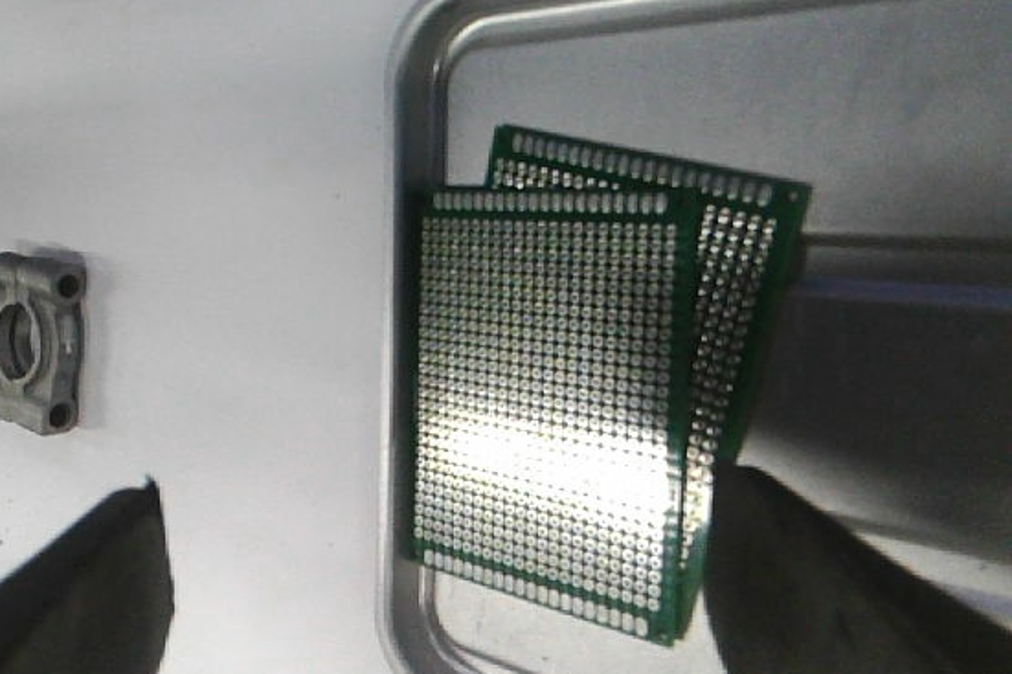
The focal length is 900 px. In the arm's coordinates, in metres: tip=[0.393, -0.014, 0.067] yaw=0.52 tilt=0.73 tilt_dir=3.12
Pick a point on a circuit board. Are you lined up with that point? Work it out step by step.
Circuit board: at (564, 403)
Where the gripper would land if lowered straight down: (640, 470)
Gap right in the picture ≈ -0.015 m
Gap up in the picture ≈ 0.012 m
Picture right, in the arm's axes = (cos(yaw), sin(yaw)) = (cos(0.52), sin(0.52)) = (0.868, 0.497)
Picture up, in the arm's axes = (-sin(yaw), cos(yaw)) = (-0.497, 0.868)
Move = gap right * picture right + gap up * picture up = -0.015 * (0.868, 0.497) + 0.012 * (-0.497, 0.868) = (-0.019, 0.003) m
Goal = tip + move = (0.393, -0.014) + (-0.019, 0.003) = (0.374, -0.011) m
Length of the move = sqrt((-0.019)^2 + 0.003^2) = 0.019 m
Lined up (within 0.02 m)? 0.019 < 0.02, so yes
